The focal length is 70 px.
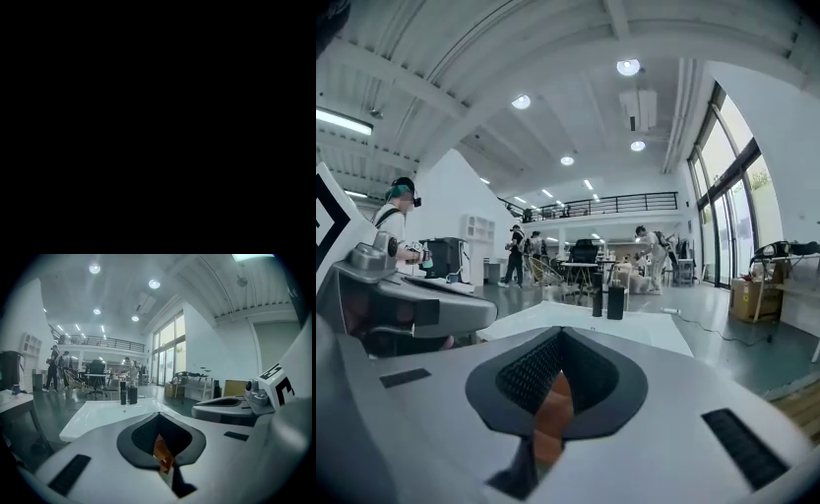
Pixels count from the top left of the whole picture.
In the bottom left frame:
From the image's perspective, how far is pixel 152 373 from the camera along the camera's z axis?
5806 millimetres

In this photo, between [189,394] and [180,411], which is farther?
[189,394]

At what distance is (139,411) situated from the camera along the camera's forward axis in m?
0.46

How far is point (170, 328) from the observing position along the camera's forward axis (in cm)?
409.0

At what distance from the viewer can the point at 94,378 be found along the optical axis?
4.893ft

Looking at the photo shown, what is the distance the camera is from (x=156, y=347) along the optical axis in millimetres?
5500

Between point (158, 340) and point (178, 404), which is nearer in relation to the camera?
point (178, 404)

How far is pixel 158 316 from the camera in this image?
3971 mm

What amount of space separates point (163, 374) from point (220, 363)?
10.437 ft

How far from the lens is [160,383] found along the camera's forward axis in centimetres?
487.8

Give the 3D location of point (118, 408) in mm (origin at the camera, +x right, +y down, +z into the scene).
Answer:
(-268, 214, 457)

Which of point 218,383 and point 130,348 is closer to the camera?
point 218,383

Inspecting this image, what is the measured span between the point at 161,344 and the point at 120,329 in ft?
12.42

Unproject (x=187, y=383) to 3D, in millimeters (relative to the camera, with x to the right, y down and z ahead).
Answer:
(1099, 213, 2558)

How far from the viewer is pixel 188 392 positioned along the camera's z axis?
8.184ft

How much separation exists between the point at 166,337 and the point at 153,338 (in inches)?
70.12

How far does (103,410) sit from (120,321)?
7190 mm
